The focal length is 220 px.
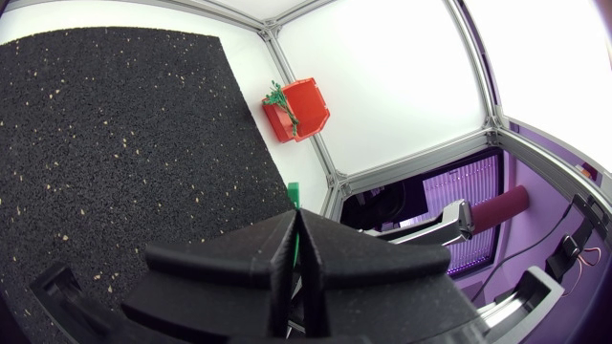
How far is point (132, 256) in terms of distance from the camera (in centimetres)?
16.7

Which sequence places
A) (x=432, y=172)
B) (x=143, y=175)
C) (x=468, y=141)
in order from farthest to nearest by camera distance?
(x=432, y=172) > (x=468, y=141) > (x=143, y=175)

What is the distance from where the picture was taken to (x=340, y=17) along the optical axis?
688 millimetres

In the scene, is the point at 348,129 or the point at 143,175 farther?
the point at 348,129

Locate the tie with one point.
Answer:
(294, 191)

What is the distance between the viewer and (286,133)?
0.554 metres

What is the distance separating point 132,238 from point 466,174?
10.163ft

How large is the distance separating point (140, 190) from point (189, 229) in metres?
0.087

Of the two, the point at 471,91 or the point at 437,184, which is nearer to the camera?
the point at 471,91

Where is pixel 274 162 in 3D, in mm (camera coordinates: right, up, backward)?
(-53, -17, -521)

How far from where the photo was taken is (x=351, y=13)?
0.671 meters

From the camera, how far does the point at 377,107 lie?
0.774 m

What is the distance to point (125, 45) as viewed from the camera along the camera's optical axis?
0.216 m

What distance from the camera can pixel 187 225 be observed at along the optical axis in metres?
0.254

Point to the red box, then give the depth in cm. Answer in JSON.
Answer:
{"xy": [305, 105], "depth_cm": 72.4}

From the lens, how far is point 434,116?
0.714 m

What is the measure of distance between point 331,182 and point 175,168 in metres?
0.687

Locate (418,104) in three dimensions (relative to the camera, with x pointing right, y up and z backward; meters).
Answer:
(0.464, 0.196, -0.722)

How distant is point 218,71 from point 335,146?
57.3 cm
